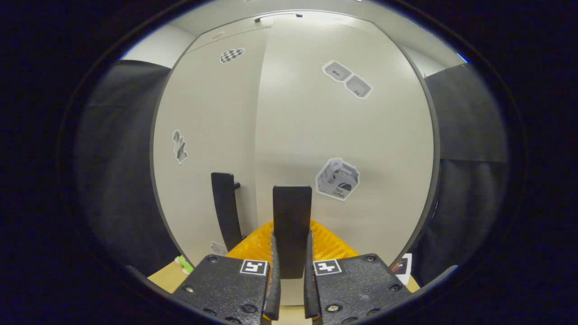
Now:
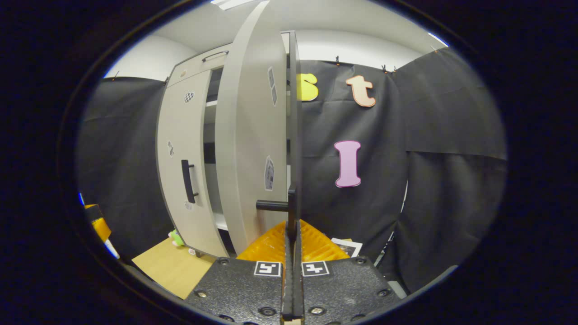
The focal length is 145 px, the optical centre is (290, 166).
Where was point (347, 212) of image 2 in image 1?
hidden
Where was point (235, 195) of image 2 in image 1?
moved
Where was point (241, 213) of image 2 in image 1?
moved
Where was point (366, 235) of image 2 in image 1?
hidden
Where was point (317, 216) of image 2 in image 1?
hidden
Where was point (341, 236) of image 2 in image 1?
hidden
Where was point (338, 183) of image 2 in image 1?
hidden
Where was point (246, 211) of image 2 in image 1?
moved
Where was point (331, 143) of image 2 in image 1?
hidden
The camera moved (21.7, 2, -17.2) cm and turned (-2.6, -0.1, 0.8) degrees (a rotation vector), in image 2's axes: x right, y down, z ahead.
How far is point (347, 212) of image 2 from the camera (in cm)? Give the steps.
Same point in image 1: hidden, so can't triangulate
Depth by eye ~ 86.2 cm
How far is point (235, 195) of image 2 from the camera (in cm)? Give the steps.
Same point in image 1: it moved, so can't triangulate
Depth by eye ~ 8.5 cm
